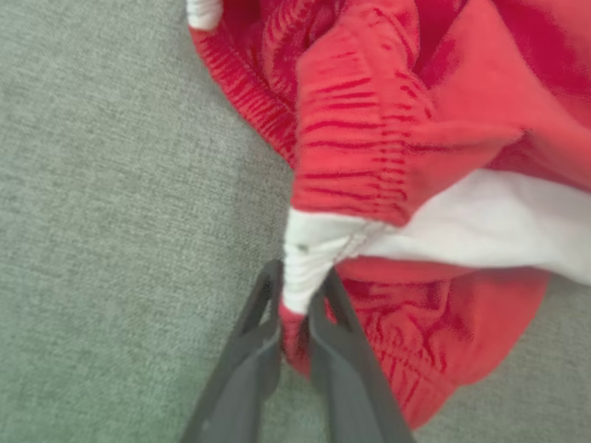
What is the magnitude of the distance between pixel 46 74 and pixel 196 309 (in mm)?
81

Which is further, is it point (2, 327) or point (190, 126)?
point (190, 126)

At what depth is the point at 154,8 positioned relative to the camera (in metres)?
0.143

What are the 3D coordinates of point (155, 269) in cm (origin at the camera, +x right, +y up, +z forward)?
(-3.7, -1.3, 10.7)

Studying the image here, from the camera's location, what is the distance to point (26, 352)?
0.093 m

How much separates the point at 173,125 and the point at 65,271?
52mm

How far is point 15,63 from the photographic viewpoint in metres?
0.118

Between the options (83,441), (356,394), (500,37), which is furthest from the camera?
(500,37)

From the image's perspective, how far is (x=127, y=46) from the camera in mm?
133

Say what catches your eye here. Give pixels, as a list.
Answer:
- garment (511,90)

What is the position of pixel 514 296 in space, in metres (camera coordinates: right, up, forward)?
(0.068, -0.023, 0.126)

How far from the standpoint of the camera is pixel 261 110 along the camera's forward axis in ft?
0.429

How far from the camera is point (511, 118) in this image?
94 mm

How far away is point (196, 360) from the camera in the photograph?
4.07 inches

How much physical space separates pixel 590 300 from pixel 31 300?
181mm

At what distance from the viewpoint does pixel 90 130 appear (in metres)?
0.117

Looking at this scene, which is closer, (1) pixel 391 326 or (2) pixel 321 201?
(2) pixel 321 201

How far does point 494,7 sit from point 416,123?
2.56 inches
